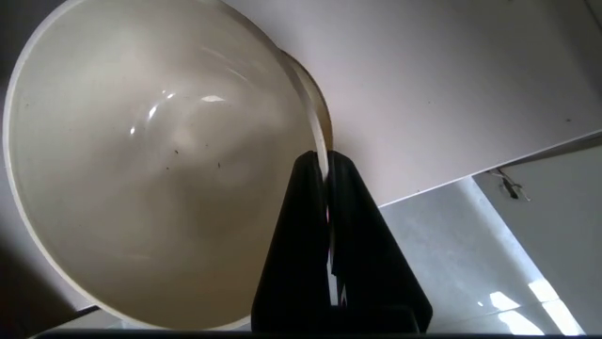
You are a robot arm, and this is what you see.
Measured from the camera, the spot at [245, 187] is 18.2 cm away.
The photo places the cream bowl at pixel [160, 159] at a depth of 18.3 cm.
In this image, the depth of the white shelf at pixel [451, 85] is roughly 18.5 cm.
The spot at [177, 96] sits 17.1 cm from the camera.
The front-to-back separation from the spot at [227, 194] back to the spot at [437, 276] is 34.3 cm.
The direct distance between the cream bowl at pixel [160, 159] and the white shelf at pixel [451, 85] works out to 18.1 cm.
